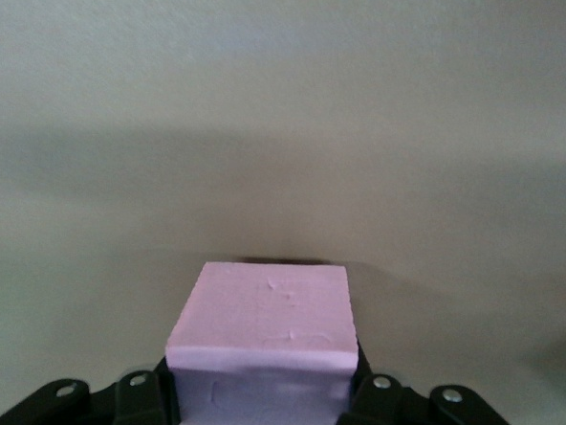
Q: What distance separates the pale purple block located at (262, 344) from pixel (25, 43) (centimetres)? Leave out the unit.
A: 16.0
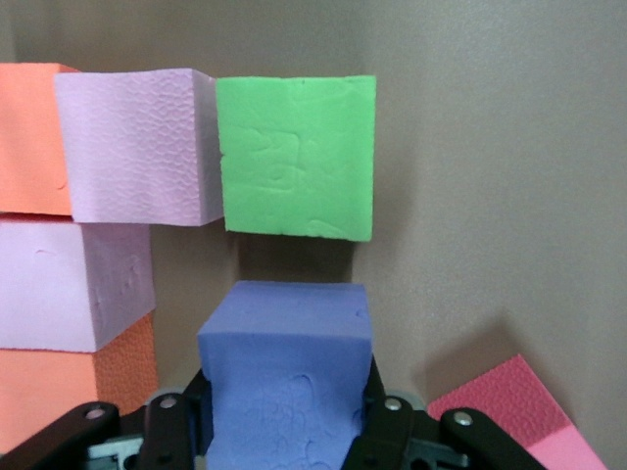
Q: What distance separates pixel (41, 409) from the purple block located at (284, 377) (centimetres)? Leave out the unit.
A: 14.5
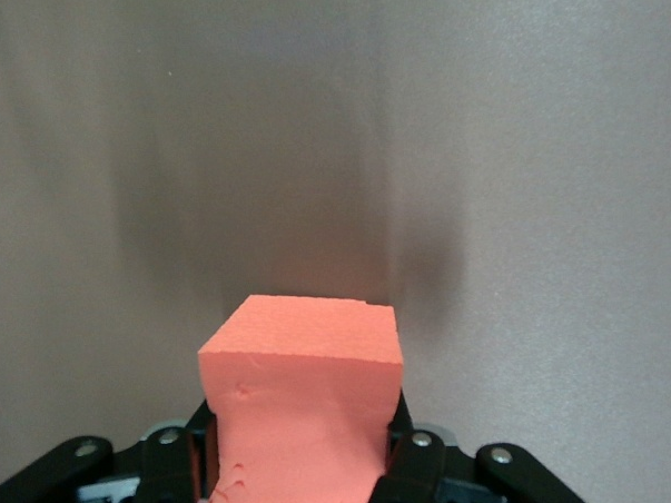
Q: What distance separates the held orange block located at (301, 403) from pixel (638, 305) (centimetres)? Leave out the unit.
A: 12.6
